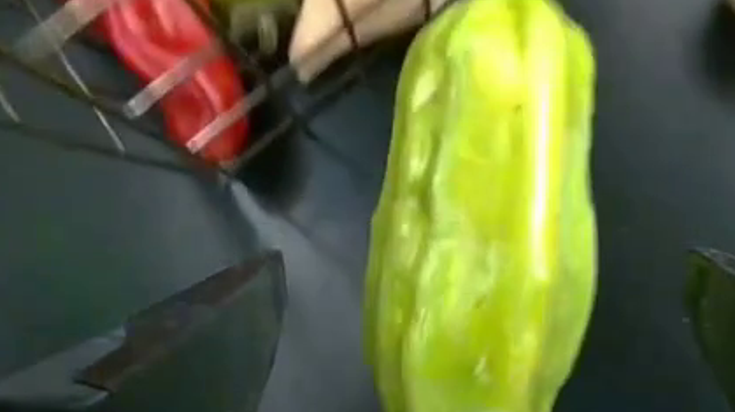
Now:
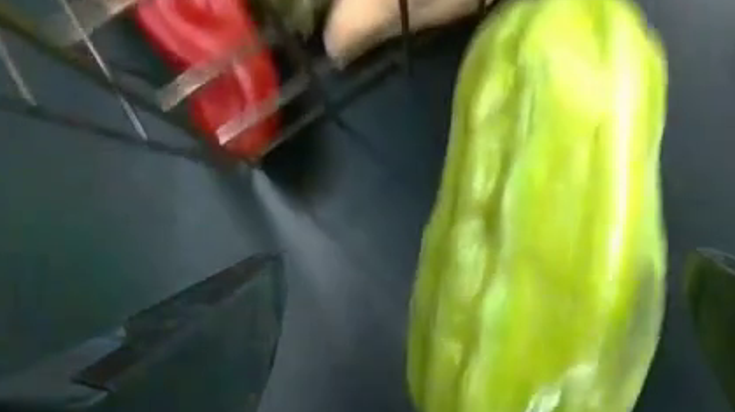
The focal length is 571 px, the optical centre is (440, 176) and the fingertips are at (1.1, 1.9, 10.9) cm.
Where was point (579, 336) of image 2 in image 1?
[509, 299]
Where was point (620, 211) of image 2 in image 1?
[540, 182]
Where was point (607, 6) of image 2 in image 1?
[526, 1]
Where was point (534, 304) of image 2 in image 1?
[464, 270]
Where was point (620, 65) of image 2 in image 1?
[537, 51]
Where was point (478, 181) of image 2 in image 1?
[413, 165]
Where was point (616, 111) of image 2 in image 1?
[535, 92]
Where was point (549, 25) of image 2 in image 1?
[471, 21]
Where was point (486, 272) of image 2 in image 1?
[421, 245]
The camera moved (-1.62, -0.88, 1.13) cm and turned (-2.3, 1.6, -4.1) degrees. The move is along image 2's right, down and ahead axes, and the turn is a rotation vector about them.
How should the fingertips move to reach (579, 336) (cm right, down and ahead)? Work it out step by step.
Match in image 1: (509, 299)
Lens distortion: small
Without the rotation = (509, 299) rotated by (2.3, -1.6, 4.1) degrees = (484, 279)
Parallax in x = 484 - 579 = -95 px
Pixels from centre = 484 - 440 = 44 px
Depth = (focal length * move right - pixels from centre * move ahead) / parallax = (571 * (-1.62) - 44 * 1.13) / (-95) = (-925.02 - 49.72) / (-95) = -974.74 / (-95) = 10.3 cm
Right of the camera = (x - centre x) * depth / focal length = (579 - 440) * 10.3 / 571 = 2.5 cm
Down from the camera = (y - centre y) * depth / focal length = (336 - 176) * 10.3 / 571 = 2.9 cm
From the fingertips = (right, down, depth) - fingertips = (2.5, 2.9, 10.3) - (1.1, 1.9, 10.9) = (1.4, 1.0, -0.6) cm
Would the fingertips close on that exact spot? yes
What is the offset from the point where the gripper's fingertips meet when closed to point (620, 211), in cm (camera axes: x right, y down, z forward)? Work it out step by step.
Match in image 1: (540, 182)
Lens distortion: small
Without the rotation = (540, 182) rotated by (2.3, -1.6, 4.1) degrees = (524, 166)
Parallax in x = 524 - 620 = -96 px
Pixels from centre = 524 - 440 = 84 px
Depth = (focal length * move right - pixels from centre * move ahead) / parallax = (571 * (-1.62) - 84 * 1.13) / (-96) = (-925.02 - 94.92) / (-96) = -1019.94 / (-96) = 10.6 cm
Right of the camera = (x - centre x) * depth / focal length = (620 - 440) * 10.6 / 571 = 3.3 cm
Down from the camera = (y - centre y) * depth / focal length = (211 - 176) * 10.6 / 571 = 0.6 cm
From the fingertips = (right, down, depth) - fingertips = (3.3, 0.6, 10.6) - (1.1, 1.9, 10.9) = (2.2, -1.3, -0.3) cm
Would the fingertips close on that exact spot? maybe
